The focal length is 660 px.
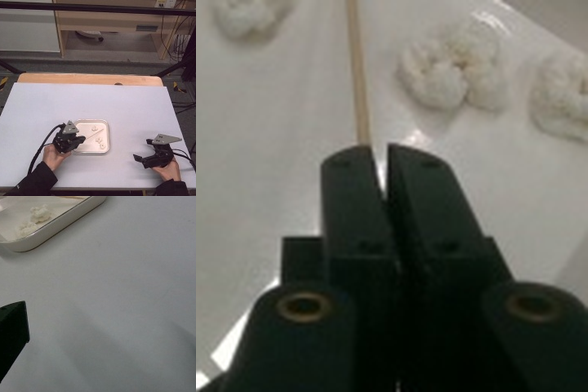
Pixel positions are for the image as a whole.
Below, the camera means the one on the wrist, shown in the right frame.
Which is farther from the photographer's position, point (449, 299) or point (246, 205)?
point (246, 205)

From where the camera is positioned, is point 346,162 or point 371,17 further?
point 371,17

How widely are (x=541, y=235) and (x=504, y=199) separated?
0.01m

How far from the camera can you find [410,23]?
0.587 feet

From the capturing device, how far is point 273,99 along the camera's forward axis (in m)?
0.16

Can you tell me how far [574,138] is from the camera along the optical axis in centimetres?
17.0

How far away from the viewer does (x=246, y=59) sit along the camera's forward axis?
164 millimetres

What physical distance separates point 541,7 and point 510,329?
0.438 feet

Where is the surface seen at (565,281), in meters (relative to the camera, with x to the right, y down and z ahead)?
(0.037, 0.019, 0.152)

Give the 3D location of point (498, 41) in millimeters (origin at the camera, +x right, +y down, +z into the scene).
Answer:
(26, -38, 165)

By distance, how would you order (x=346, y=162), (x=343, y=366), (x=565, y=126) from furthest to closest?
(x=565, y=126), (x=346, y=162), (x=343, y=366)

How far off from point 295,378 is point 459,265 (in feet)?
0.09

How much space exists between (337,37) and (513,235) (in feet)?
0.22

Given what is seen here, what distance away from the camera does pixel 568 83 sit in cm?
16.5

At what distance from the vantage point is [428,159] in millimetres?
102

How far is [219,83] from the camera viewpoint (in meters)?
0.16

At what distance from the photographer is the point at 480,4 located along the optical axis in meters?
0.19

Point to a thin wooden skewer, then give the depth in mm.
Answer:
(355, 29), 174 mm
